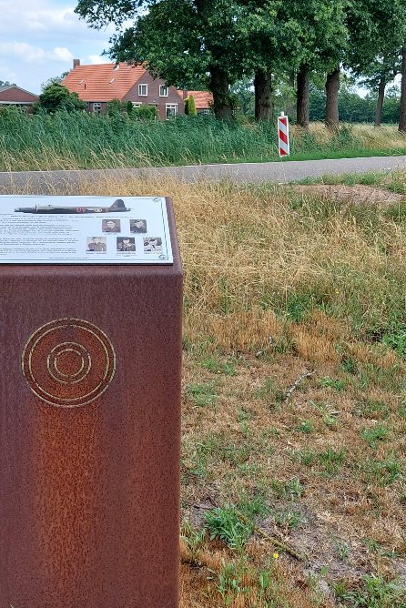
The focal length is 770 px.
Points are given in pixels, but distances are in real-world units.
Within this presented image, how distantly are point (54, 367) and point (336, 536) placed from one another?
1.80 metres

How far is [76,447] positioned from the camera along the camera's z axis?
2.43m

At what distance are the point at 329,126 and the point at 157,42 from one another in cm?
849

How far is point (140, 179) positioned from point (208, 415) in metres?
5.29

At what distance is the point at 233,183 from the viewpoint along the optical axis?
975cm

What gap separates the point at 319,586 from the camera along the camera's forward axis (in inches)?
124

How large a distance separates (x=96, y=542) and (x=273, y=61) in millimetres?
21578

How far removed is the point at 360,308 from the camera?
6.35 meters

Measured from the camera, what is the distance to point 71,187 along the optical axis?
878 centimetres

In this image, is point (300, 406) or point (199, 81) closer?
point (300, 406)

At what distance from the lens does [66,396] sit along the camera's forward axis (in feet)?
7.86

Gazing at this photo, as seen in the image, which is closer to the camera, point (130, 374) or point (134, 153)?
point (130, 374)

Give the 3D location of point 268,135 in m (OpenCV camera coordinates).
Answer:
(1.79, -4.59, 21.62)

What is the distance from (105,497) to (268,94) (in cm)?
2375

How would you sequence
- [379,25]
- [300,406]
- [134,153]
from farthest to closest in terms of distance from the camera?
1. [379,25]
2. [134,153]
3. [300,406]

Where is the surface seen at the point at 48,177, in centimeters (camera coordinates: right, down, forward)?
(-186, -151, 933)

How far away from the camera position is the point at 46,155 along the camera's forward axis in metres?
11.8

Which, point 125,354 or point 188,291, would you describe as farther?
point 188,291

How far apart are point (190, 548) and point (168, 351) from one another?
1305 millimetres

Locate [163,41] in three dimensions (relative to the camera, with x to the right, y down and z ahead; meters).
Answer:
(-1.10, -7.16, 21.70)

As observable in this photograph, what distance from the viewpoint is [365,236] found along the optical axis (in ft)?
26.5

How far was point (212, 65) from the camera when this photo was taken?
891 inches

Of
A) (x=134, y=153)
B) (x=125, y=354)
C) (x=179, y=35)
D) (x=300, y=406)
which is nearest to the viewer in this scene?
(x=125, y=354)
